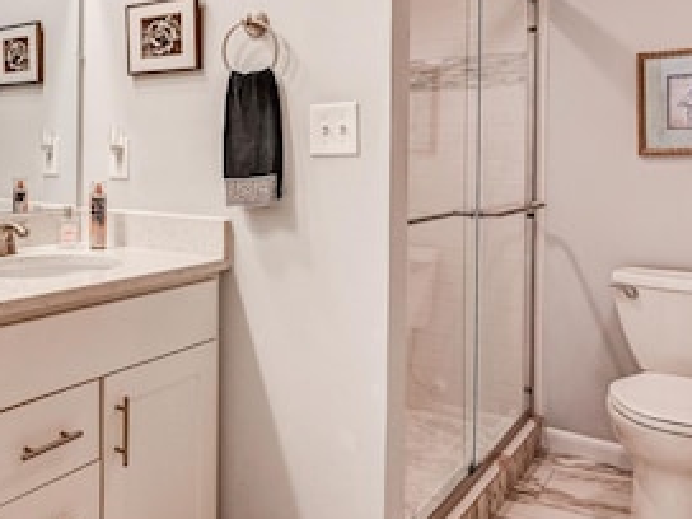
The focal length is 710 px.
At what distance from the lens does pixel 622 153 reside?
296cm

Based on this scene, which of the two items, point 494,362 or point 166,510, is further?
point 494,362

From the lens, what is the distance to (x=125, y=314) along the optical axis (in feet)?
5.21

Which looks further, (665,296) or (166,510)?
(665,296)

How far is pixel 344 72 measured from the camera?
171 centimetres

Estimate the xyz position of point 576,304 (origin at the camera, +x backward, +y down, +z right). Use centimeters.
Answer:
(-312, 15, 86)

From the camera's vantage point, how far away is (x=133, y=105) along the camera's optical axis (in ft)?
6.59

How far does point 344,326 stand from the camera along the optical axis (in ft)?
5.92

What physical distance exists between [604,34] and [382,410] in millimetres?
1884

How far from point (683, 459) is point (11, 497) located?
1.81 meters

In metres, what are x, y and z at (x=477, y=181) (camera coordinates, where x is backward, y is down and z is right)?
(-2.53, -0.27, 0.42)

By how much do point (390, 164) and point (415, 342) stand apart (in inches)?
27.8

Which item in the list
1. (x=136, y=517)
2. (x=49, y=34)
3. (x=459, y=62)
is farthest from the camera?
(x=459, y=62)

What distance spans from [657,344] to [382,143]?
153 centimetres

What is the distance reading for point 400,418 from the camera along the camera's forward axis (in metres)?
1.85

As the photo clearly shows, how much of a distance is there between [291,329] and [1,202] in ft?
3.06

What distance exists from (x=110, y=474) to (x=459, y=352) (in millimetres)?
1309

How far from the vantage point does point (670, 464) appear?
2.35 m

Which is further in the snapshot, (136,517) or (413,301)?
(413,301)

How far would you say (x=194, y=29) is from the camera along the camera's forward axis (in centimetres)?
185

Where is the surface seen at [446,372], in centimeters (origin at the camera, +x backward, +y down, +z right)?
(-248, 34, 29)

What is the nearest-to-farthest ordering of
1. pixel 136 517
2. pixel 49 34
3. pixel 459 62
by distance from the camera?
pixel 136 517
pixel 49 34
pixel 459 62

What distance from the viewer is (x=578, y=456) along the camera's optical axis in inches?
126
